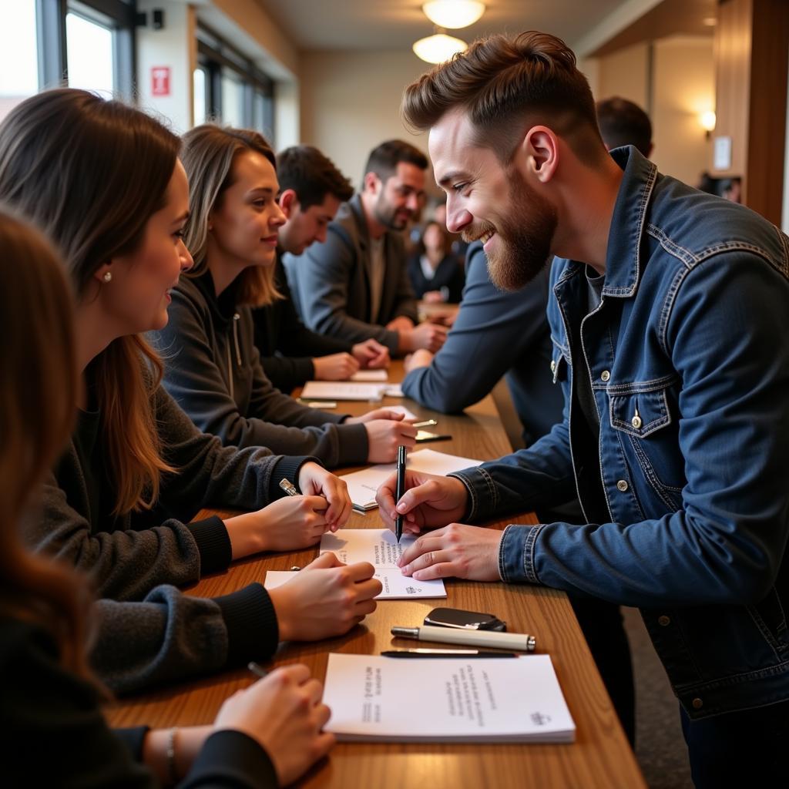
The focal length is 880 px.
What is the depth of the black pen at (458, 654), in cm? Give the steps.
Edges: (379, 654), (520, 654)
Real size parallel to the image plane ≈ 16.1 cm
Size in the image = 520 - 379 = 141 px
Depth = focal length · real size / size in the image = 880 · 16.1 / 141 = 100.5 cm
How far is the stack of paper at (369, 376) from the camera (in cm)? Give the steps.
Edges: (350, 376), (388, 376)
Real size parallel to the image plane ≈ 12.6 cm
Size in the image = 388 - 350 = 38 px
Depth = focal length · real size / size in the image = 880 · 12.6 / 38 = 291.8 cm
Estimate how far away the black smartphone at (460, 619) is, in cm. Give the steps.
Edges: (426, 615), (505, 623)
Real size parallel to the image plane ≈ 9.7 cm
Size in the image = √((505 - 426)² + (623 - 615)²) = 79 px
Depth = focal length · real size / size in the image = 880 · 9.7 / 79 = 108.1 cm
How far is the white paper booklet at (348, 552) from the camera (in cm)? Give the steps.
Edges: (265, 581), (443, 581)
Real size parallel to the image plane ≈ 26.3 cm
Size in the image = 443 - 265 = 178 px
Depth = focal length · real size / size in the image = 880 · 26.3 / 178 = 130.0 cm
